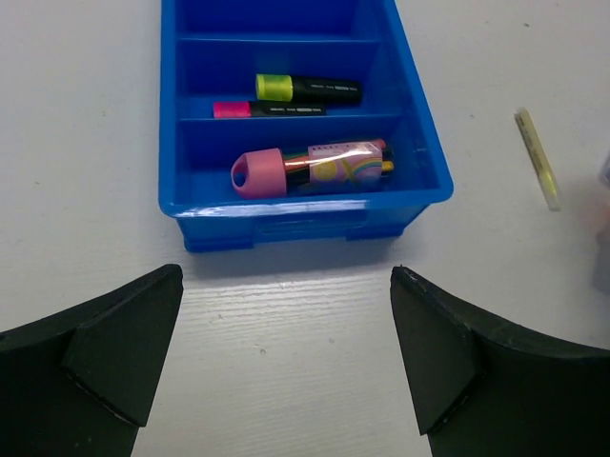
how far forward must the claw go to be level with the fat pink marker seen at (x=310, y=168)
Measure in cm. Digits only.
14.7
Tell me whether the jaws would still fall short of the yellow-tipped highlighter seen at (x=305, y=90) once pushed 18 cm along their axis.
Yes
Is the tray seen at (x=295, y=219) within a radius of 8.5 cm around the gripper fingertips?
No
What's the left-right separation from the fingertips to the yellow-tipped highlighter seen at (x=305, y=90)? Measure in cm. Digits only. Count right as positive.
1.1
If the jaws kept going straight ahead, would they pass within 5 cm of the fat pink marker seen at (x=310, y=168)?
No
